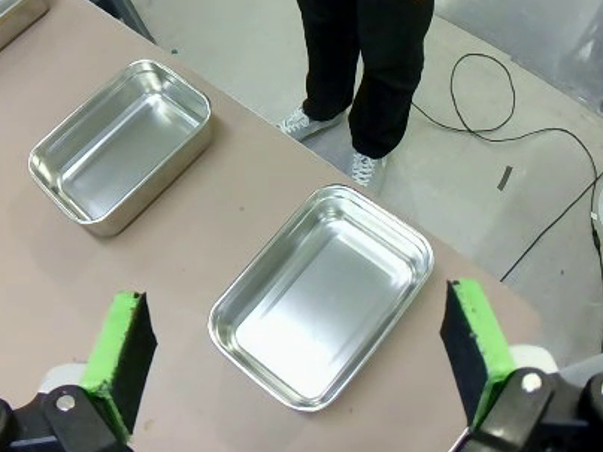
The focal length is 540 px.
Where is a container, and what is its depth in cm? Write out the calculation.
Position in the image: (324, 294)
Edge pixels: (264, 247), (380, 342)
Size in the image = sqrt((380 - 264)^2 + (342 - 247)^2) = 150 px
Actual size: about 13.1 cm
Depth = focal length * actual size / size in the image = 540 * 13.1 / 150 = 47.2 cm
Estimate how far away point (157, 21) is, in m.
2.002
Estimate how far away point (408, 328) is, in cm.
46.3
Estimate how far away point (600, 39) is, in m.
1.761
